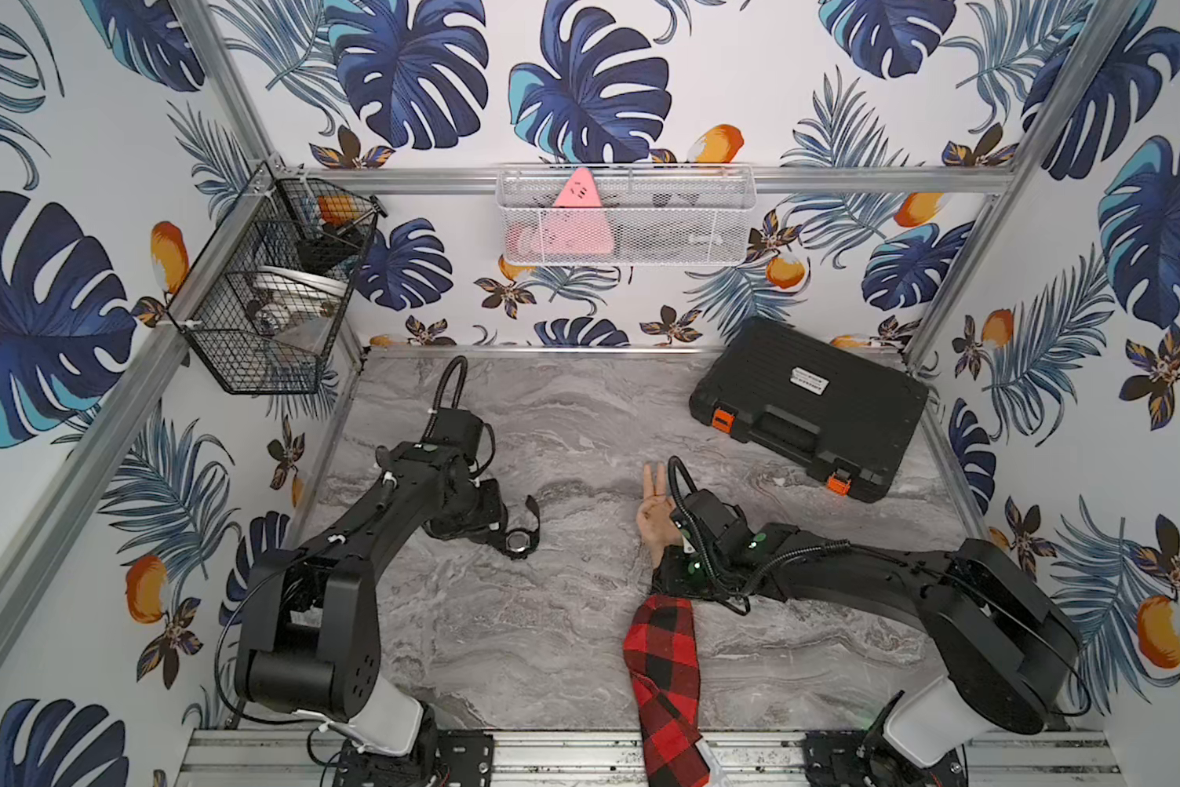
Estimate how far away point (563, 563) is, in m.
0.94
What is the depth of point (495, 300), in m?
1.20
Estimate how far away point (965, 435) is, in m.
1.10
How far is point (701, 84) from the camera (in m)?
0.85
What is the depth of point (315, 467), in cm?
112.0
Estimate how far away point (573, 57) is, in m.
0.83
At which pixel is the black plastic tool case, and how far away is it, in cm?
(839, 411), 108.8 cm
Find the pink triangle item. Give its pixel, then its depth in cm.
(578, 216), 93.8 cm
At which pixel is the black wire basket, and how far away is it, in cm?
(258, 309), 85.8 cm
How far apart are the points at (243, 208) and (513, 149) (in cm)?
41.5
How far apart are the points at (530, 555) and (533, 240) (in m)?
0.50
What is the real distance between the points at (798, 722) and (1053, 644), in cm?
41.9
